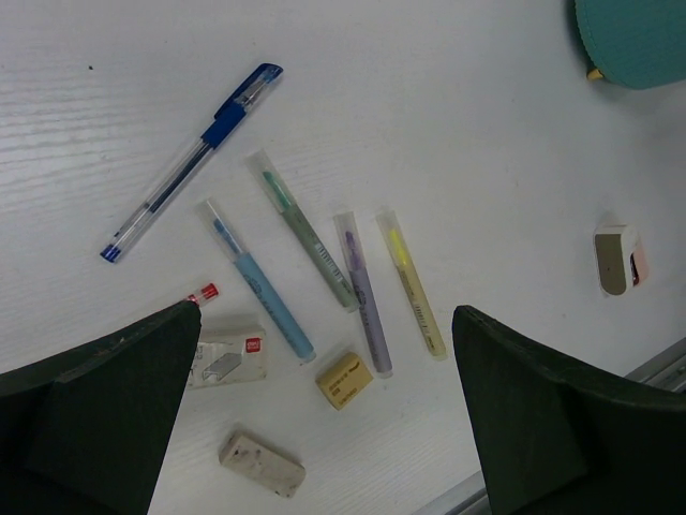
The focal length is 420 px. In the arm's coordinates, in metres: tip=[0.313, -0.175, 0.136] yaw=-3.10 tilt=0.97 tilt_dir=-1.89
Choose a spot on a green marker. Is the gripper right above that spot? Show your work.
Green marker: pixel (306, 230)
Spot straight below the gripper: (242, 292)
Gap right in the image: about 0.038 m
Gap up in the image: about 0.037 m
Image right, in the arm's axes = (cos(yaw), sin(yaw)) = (cos(-3.10), sin(-3.10)) = (-0.999, -0.042)
Image up, in the arm's axes = (-sin(yaw), cos(yaw)) = (0.042, -0.999)
Move = gap right * image right + gap up * image up = 0.038 * (-0.999, -0.042) + 0.037 * (0.042, -0.999) = (-0.036, -0.039) m
New position = tip + move = (0.313, -0.175) + (-0.036, -0.039) = (0.277, -0.214) m
Length of the move = sqrt((-0.036)^2 + (-0.039)^2) = 0.053 m
Lined up (within 0.02 m)? 0.053 >= 0.02, so no
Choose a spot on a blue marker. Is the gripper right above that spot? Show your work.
Blue marker: pixel (257, 281)
Spot straight below the gripper: (242, 292)
Gap right in the image: about 0.007 m
Gap up in the image: about 0.007 m
Image right, in the arm's axes = (cos(yaw), sin(yaw)) = (cos(-3.10), sin(-3.10)) = (-0.999, -0.042)
Image up, in the arm's axes = (-sin(yaw), cos(yaw)) = (0.042, -0.999)
Move = gap right * image right + gap up * image up = 0.007 * (-0.999, -0.042) + 0.007 * (0.042, -0.999) = (-0.007, -0.007) m
New position = tip + move = (0.313, -0.175) + (-0.007, -0.007) = (0.306, -0.182) m
Length of the move = sqrt((-0.007)^2 + (-0.007)^2) = 0.010 m
Lined up (within 0.02 m)? 0.010 < 0.02, so yes
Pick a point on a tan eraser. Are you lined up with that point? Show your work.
Tan eraser: pixel (343, 377)
Spot straight below the gripper: (242, 292)
Gap right in the image: about 0.064 m
Gap up in the image: about -0.057 m
Image right, in the arm's axes = (cos(yaw), sin(yaw)) = (cos(-3.10), sin(-3.10)) = (-0.999, -0.042)
Image up, in the arm's axes = (-sin(yaw), cos(yaw)) = (0.042, -0.999)
Move = gap right * image right + gap up * image up = 0.064 * (-0.999, -0.042) + (-0.057) * (0.042, -0.999) = (-0.066, 0.054) m
New position = tip + move = (0.313, -0.175) + (-0.066, 0.054) = (0.247, -0.121) m
Length of the move = sqrt((-0.066)^2 + 0.054^2) = 0.085 m
Lined up (within 0.02 m)? 0.085 >= 0.02, so no
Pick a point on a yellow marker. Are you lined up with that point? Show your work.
Yellow marker: pixel (413, 284)
Spot straight below the gripper: (242, 292)
Gap right in the image: about 0.120 m
Gap up in the image: about 0.002 m
Image right, in the arm's axes = (cos(yaw), sin(yaw)) = (cos(-3.10), sin(-3.10)) = (-0.999, -0.042)
Image up, in the arm's axes = (-sin(yaw), cos(yaw)) = (0.042, -0.999)
Move = gap right * image right + gap up * image up = 0.120 * (-0.999, -0.042) + 0.002 * (0.042, -0.999) = (-0.120, -0.007) m
New position = tip + move = (0.313, -0.175) + (-0.120, -0.007) = (0.193, -0.182) m
Length of the move = sqrt((-0.120)^2 + (-0.007)^2) = 0.120 m
Lined up (within 0.02 m)? 0.120 >= 0.02, so no
